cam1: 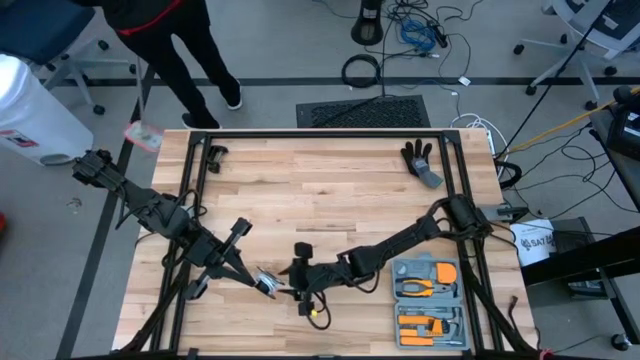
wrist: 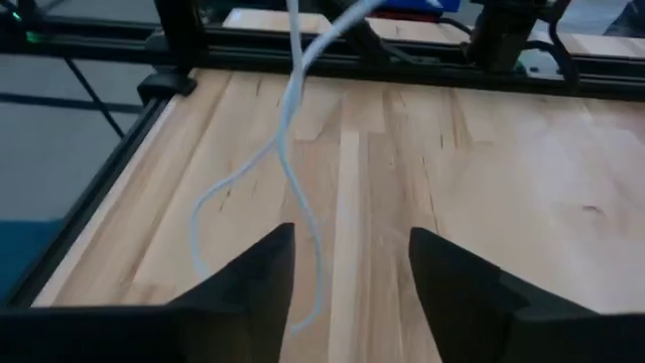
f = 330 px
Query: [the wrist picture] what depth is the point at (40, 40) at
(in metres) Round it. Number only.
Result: 0.39
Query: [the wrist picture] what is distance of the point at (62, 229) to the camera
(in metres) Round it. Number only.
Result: 0.23
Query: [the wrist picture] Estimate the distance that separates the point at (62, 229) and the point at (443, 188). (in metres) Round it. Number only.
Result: 0.29
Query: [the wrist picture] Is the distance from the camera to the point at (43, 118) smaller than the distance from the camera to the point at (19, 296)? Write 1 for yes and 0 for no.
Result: 0
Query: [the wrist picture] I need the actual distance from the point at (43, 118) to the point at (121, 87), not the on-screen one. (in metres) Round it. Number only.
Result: 0.35
